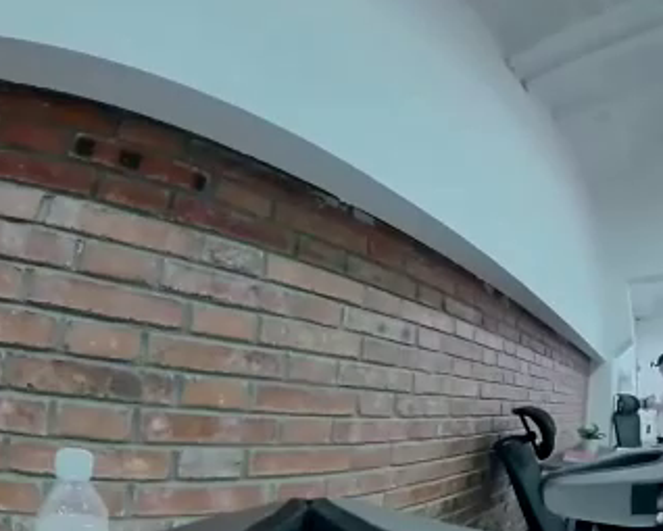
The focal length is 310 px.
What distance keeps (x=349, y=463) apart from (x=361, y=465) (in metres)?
0.039

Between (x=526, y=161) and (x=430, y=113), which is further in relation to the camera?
(x=526, y=161)

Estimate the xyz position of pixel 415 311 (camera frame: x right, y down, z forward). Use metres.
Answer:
(0.217, 0.112, 0.796)

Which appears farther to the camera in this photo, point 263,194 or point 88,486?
point 263,194

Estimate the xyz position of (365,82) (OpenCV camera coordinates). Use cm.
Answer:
(7.5, -38.9, 65.6)

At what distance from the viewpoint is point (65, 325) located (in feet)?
1.124

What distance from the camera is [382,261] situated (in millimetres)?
759

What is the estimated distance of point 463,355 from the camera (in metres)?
0.904

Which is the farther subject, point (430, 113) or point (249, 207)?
point (430, 113)

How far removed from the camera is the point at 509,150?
1163mm

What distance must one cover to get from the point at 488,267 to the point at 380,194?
0.465m

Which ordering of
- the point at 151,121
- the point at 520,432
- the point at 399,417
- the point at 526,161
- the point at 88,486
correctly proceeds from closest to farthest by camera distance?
the point at 88,486 < the point at 151,121 < the point at 399,417 < the point at 520,432 < the point at 526,161

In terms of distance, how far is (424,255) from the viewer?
0.871 metres

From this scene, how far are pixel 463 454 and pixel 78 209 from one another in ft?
3.669

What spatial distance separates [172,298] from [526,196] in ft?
4.175

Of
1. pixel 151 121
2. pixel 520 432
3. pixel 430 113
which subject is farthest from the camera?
pixel 520 432

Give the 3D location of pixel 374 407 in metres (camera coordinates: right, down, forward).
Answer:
(0.099, 0.306, 0.638)

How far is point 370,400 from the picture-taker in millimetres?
635

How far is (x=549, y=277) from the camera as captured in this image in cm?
117.5

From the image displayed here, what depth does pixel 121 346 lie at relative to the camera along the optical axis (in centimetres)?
38.2

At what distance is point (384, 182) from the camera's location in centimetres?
60.2

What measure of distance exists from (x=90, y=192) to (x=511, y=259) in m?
1.052

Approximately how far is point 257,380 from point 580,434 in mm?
2110
